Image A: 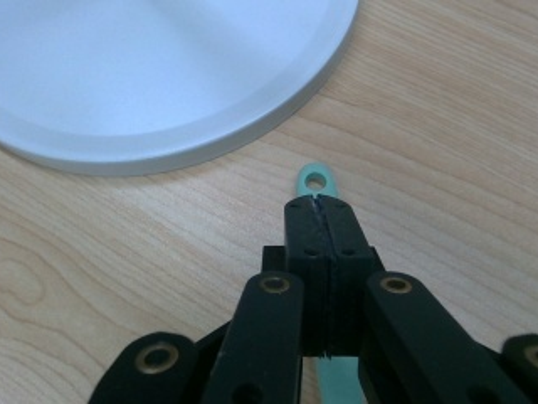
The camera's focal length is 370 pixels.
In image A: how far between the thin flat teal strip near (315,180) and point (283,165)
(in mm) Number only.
15
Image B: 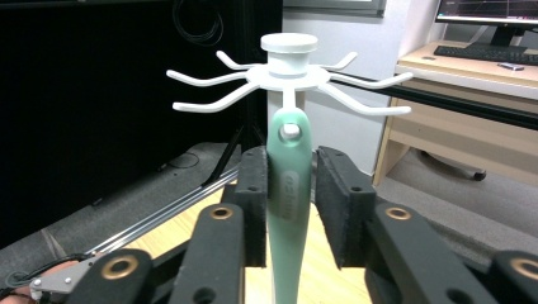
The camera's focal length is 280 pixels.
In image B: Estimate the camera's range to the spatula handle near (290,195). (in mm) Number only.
121
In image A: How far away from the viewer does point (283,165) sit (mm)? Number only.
148
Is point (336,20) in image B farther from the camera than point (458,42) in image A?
yep
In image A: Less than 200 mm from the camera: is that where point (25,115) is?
yep
